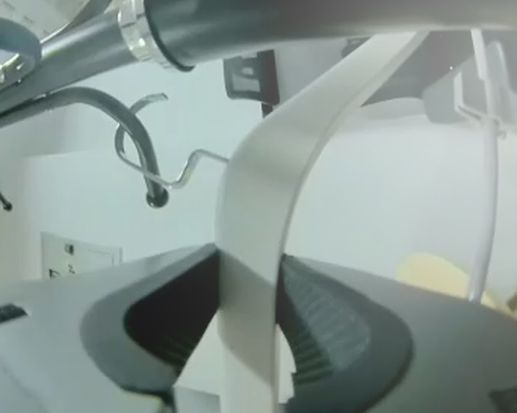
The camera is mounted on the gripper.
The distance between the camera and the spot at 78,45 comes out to eight centimetres.
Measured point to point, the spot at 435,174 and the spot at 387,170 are sixteen centimetres apart.
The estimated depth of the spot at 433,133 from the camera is sixty centimetres.
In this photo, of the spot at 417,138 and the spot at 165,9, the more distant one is the spot at 417,138.
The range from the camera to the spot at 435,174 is sixty centimetres.
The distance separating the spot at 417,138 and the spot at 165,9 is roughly seventy-seven centimetres.
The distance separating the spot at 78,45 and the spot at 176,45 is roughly seven centimetres.
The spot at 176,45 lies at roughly eight centimetres from the camera.
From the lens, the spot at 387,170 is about sixty-three centimetres away.
